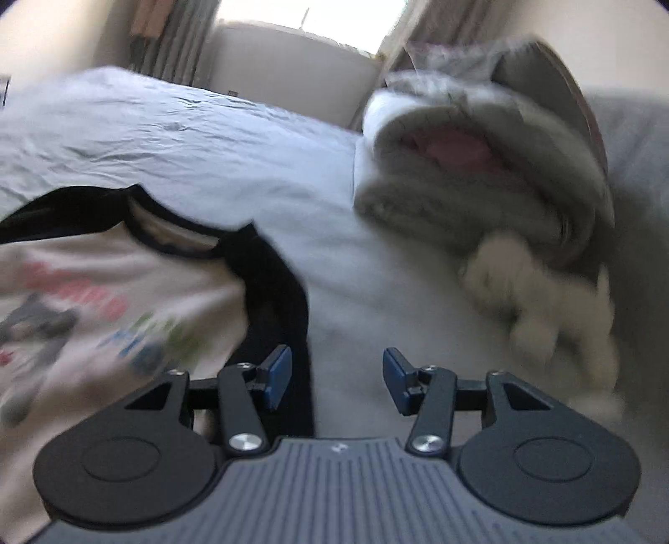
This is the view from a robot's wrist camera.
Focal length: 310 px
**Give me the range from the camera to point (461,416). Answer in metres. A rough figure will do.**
0.24 m

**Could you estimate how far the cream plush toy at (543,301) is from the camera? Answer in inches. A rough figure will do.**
14 in

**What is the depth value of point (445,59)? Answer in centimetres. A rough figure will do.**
60 cm

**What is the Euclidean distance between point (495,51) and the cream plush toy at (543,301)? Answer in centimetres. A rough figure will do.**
48 cm

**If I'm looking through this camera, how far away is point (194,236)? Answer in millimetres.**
295 mm

